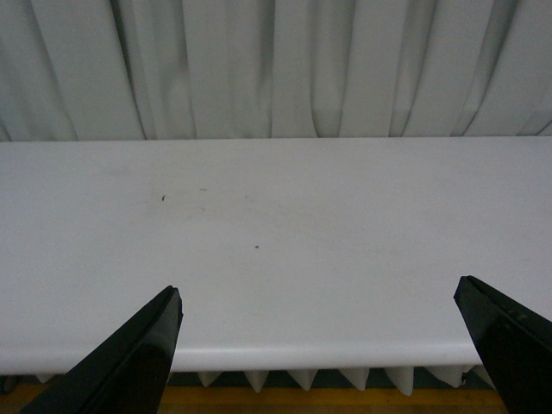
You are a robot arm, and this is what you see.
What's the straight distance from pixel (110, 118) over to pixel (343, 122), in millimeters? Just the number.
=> 425
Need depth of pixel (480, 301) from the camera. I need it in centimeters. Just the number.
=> 8.9
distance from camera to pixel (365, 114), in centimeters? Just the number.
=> 62.8
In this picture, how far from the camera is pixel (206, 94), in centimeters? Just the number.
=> 58.4
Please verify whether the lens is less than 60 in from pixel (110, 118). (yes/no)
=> Yes.
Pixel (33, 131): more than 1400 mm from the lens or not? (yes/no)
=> No.
